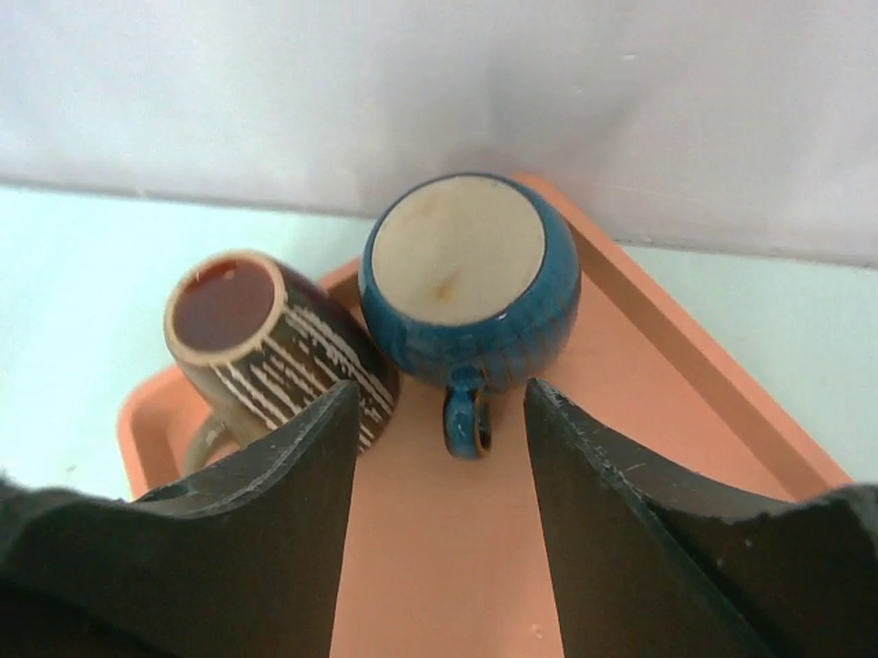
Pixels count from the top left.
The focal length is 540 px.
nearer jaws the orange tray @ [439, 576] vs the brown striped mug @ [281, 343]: the brown striped mug
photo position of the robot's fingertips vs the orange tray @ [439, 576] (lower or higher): higher
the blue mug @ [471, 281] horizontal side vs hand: right
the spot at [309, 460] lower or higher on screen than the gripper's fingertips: lower
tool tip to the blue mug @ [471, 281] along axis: 4.7 centimetres
